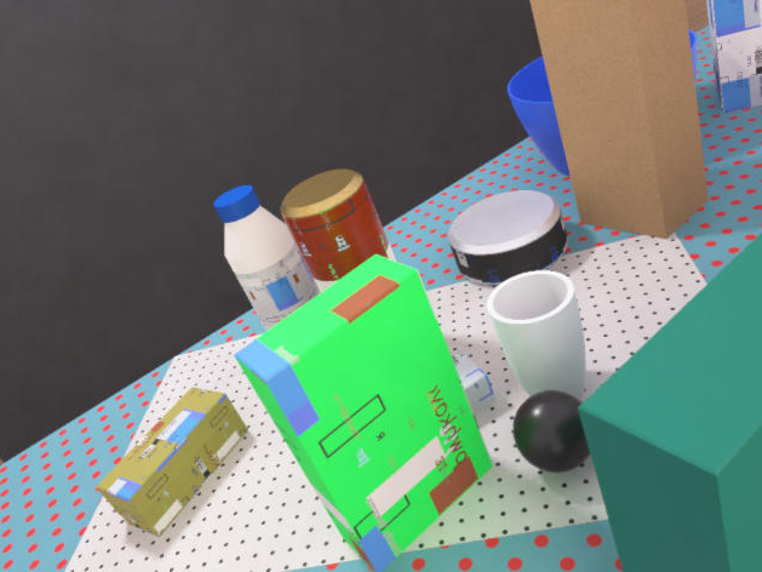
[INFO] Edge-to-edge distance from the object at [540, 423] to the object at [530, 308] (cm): 1.0
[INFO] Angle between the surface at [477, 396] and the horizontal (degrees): 90
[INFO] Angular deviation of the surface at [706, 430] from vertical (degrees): 90
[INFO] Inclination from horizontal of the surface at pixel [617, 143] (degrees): 90
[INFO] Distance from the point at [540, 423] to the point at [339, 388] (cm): 10.2
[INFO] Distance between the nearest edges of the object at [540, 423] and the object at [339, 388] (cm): 1.6
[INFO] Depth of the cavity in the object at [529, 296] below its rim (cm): 6.6
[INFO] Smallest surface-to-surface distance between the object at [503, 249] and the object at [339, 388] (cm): 14.4
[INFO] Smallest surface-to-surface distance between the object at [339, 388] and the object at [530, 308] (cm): 3.9
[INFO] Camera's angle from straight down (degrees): 60
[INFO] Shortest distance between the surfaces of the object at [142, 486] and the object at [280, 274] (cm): 7.7
